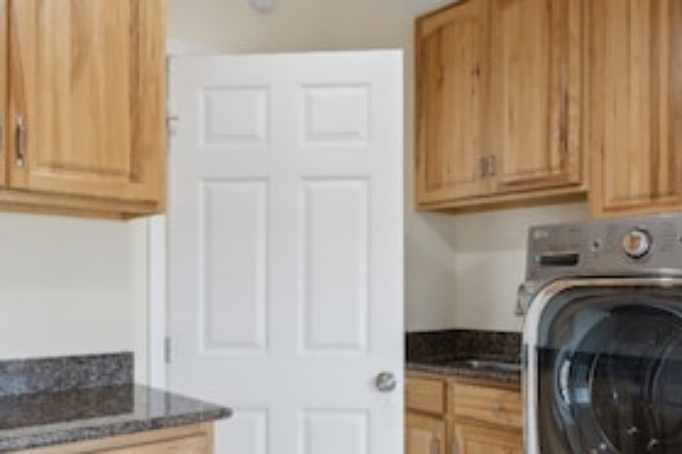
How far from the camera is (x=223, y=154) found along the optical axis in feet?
7.71

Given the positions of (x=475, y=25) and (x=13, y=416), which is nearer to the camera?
(x=13, y=416)

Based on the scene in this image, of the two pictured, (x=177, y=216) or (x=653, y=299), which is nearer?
(x=653, y=299)

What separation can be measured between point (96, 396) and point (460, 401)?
1.31 meters

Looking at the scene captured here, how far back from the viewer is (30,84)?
5.82ft

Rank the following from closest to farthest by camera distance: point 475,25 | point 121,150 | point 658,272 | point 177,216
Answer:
point 658,272 → point 121,150 → point 177,216 → point 475,25

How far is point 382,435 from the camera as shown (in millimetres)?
2211

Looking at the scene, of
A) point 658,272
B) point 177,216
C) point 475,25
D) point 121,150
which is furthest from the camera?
point 475,25

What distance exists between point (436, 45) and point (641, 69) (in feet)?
3.45

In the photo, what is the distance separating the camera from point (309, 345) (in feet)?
7.44

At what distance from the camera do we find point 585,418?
5.83 ft

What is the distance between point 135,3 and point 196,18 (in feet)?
1.88

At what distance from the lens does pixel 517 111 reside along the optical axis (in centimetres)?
271

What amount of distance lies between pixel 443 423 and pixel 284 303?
2.78 feet

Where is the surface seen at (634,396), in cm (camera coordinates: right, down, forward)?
(77, 45, 167)

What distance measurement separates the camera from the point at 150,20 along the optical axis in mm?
1979

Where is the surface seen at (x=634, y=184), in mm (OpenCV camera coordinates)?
(1012, -140, 2276)

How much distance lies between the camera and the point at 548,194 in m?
2.64

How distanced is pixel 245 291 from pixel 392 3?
1.55 meters

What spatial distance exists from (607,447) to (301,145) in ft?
4.44

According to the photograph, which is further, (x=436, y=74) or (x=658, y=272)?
(x=436, y=74)

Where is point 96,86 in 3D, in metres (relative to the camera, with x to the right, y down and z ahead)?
(-0.62, -0.35, 1.88)

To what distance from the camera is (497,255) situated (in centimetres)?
309
